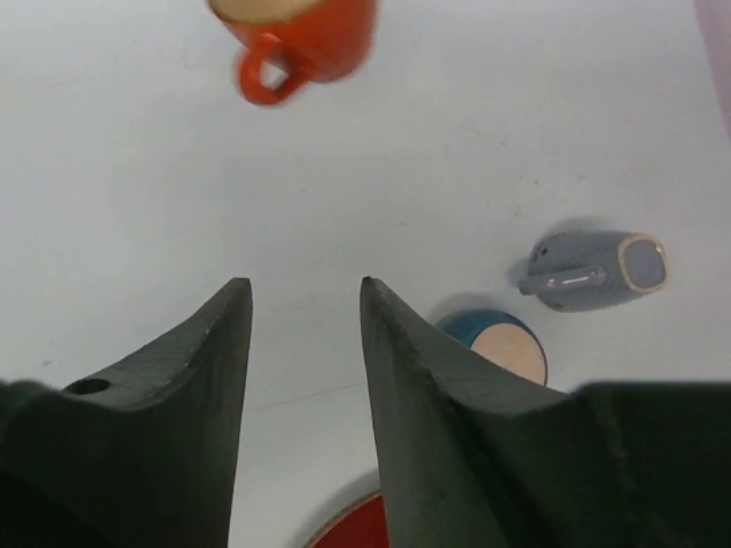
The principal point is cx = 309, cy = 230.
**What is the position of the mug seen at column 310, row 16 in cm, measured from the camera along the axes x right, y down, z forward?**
(0.0, -7.4, 18.1)

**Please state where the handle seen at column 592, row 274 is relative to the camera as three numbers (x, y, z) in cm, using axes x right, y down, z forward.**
(21.0, 3.2, 38.4)

